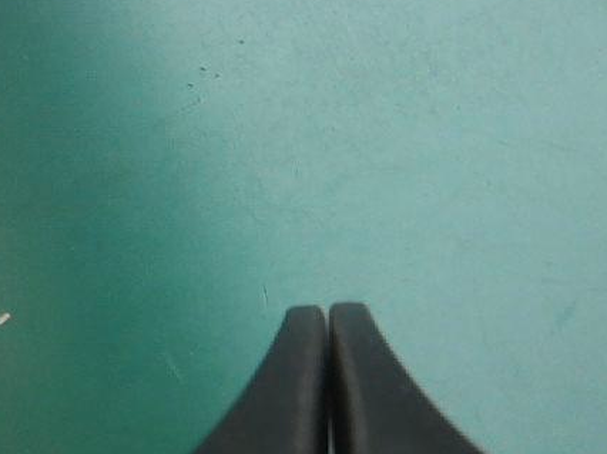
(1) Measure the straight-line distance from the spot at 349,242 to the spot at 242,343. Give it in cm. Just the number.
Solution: 7.2
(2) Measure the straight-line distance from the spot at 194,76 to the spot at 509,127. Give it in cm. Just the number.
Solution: 18.2
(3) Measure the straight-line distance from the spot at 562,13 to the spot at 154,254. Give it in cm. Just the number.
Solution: 27.2
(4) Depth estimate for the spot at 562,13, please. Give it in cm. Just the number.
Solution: 40.8
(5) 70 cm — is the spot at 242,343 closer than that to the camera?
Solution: yep
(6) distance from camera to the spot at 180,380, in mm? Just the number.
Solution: 335
